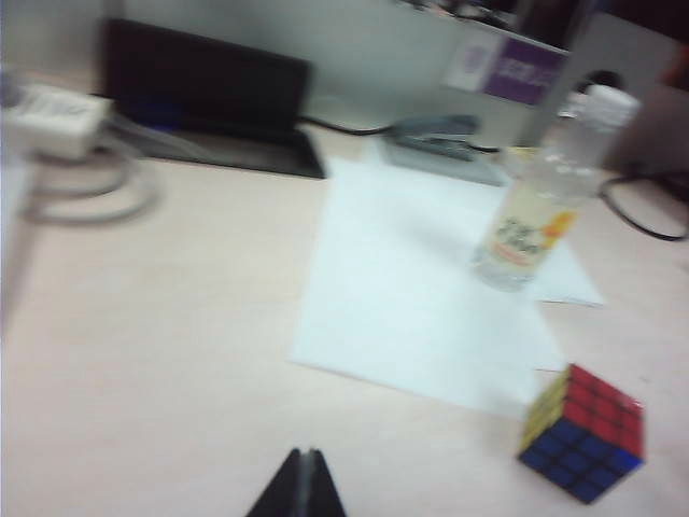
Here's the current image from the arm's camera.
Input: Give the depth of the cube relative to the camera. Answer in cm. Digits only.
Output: 31.6
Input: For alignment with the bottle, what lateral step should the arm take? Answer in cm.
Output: 17.4 right
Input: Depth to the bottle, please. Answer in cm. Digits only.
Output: 45.1
